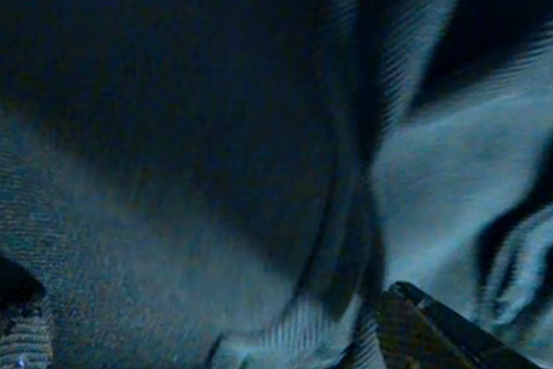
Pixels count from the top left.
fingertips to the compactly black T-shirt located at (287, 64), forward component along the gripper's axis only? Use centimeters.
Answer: Close to 2.4 cm.
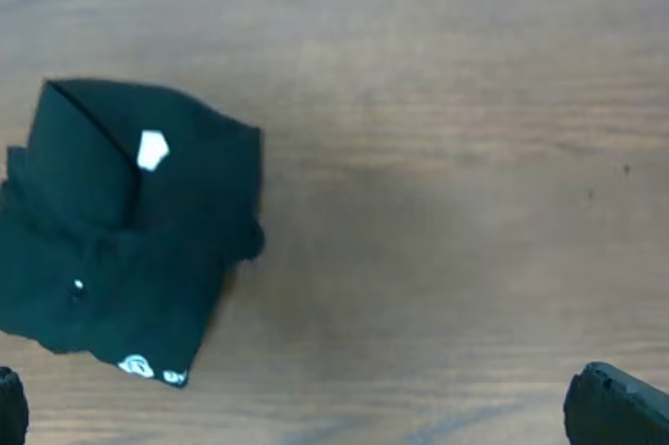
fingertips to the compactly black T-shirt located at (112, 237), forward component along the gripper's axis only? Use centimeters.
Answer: Close to 26.9 cm.
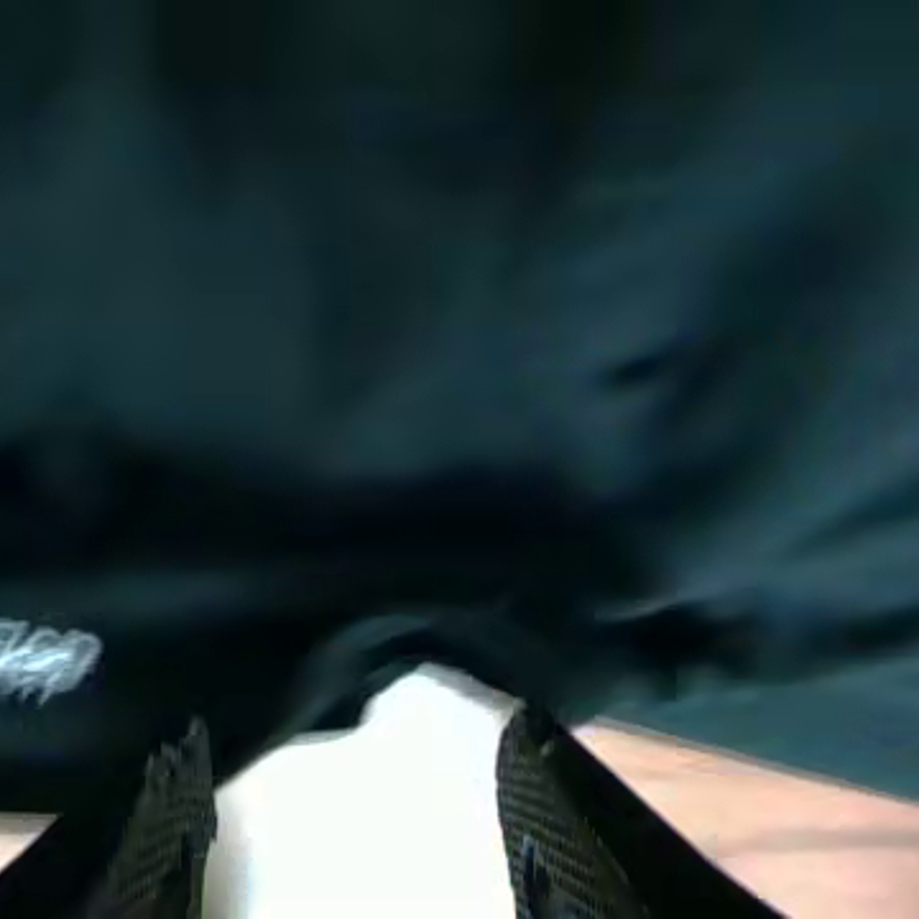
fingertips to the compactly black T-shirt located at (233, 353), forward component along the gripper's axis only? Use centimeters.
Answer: Close to 7.5 cm.
